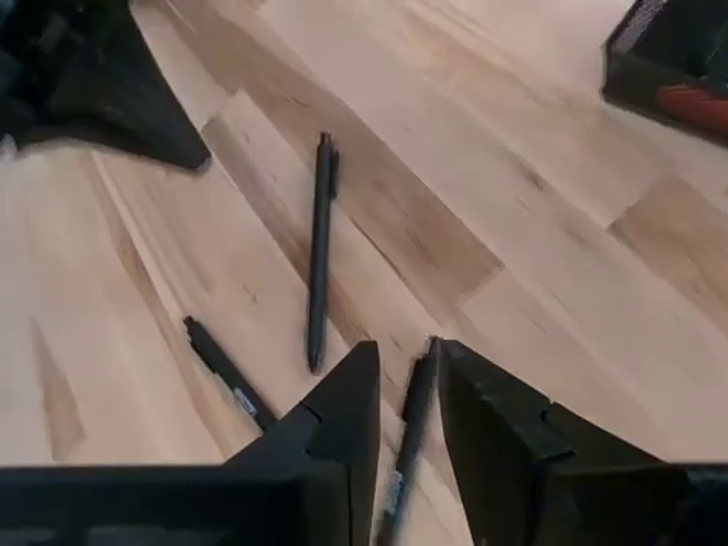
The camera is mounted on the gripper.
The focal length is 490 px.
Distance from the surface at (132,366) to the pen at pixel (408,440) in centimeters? 19.3 cm
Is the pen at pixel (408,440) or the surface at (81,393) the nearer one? the pen at pixel (408,440)
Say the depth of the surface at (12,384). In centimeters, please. 36.2 cm
